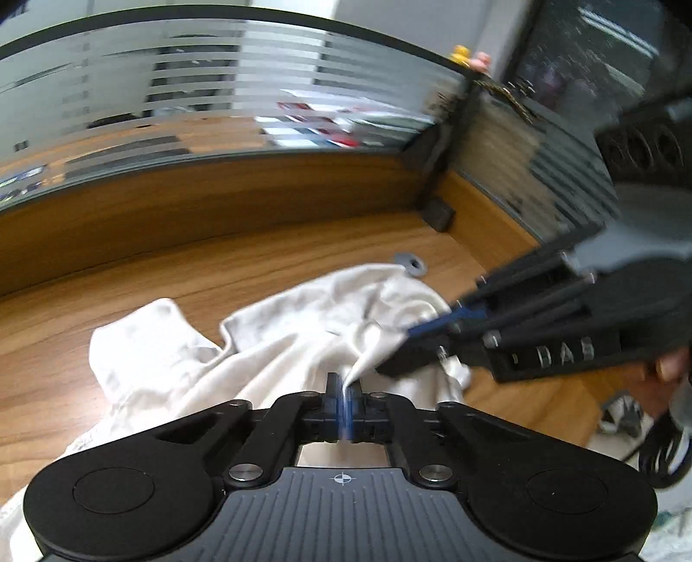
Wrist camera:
1. how far is it the surface at (414, 162) to the surface at (579, 382)
52.6 cm
2. Which is further off, the surface at (431, 444) or the surface at (302, 60)?
The surface at (302, 60)
3. How far away from the viewer does the surface at (579, 382) sit?
47.4 cm
4. the surface at (414, 162) or the surface at (91, 374) nearer to camera
The surface at (91, 374)
5. Can you estimate how far the surface at (302, 60) is from the surface at (431, 444)?
45.4 cm
6. i need the depth for the surface at (587, 179)
40.1 cm
7. How far from the camera would you say the surface at (327, 201) is?
55.7 cm
